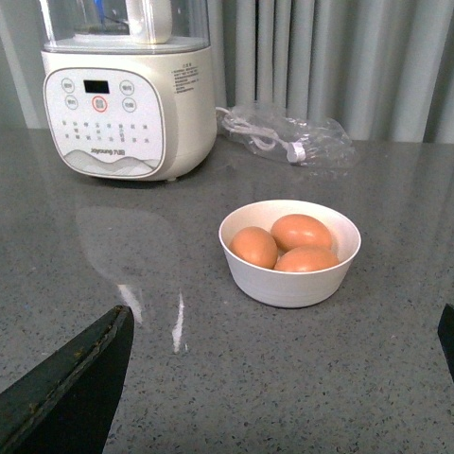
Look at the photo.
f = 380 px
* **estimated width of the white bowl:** 4.1 in
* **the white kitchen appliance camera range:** 16.6 in
